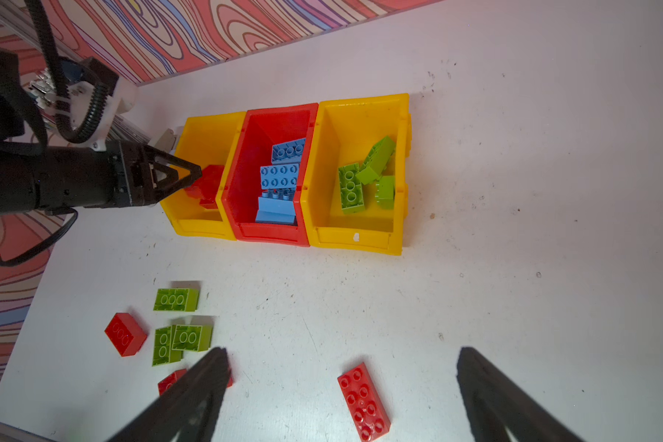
> Measuring in pixels up from the bottom edge of the photo, is the red lego located at (359, 392) at a greater height than the green brick located at (175, 300)?
no
> To nest the red lego located at (359, 392) onto the green brick located at (175, 300), which horizontal direction must the red lego located at (359, 392) move as the camera sees it: right or left?
left
> Suppose each object is pasted where the other one was. Is the green brick located at (175, 300) now to the right or left of the red lego located at (359, 392)?
right
